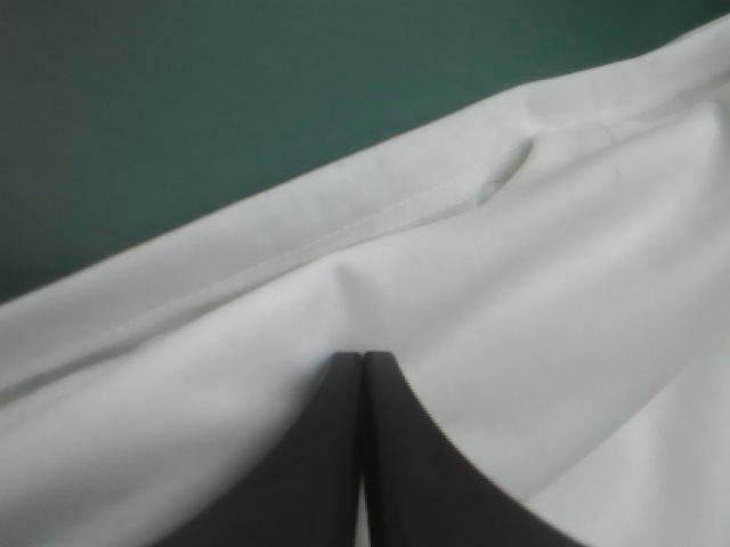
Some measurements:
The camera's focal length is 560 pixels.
Tell me the distance from the viewpoint to the T-shirt seen at 513,262. [centimetres]

About 14.9 cm.

Distance of point 95,177 from the lens in centimetres?

Point 95,177 sits about 11.0 cm away.

Please compare point 157,212 and point 460,80 and say which is nearer to the camera.

Point 157,212, I think.

Please report the distance between the lens and point 114,366. [centimetres]

Depth: 10.5 cm.

how far away is point 162,439 from the camera in this shot
[centimetres]

Looks like 10.3 cm.

Now find how far point 460,80 is from the T-shirt seen at 513,262. [centimetres]

Somewhere around 5.2 cm.

how far away is point 728,433 from the camera in this shot
[centimetres]

It's roughly 17.3 cm from the lens.

